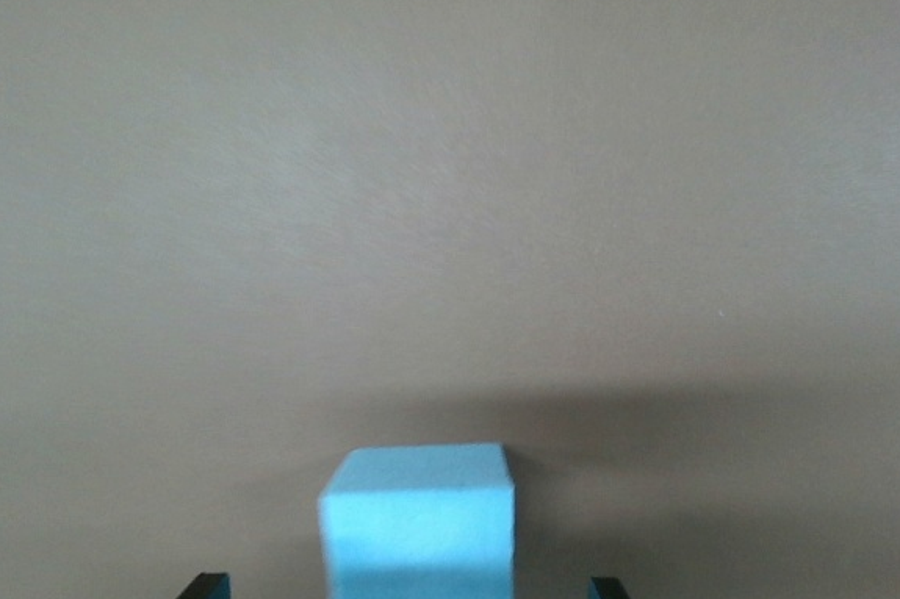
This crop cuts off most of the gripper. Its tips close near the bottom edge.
1. How far forward, along the gripper's axis, is the blue block near (415, 516) from the tips of the jaws in millimetres? Roughly is fine. Leave out the unit.
12
2. Looking through the wrist camera, do I go up or down to face the blue block near (415, 516) head-on?
up
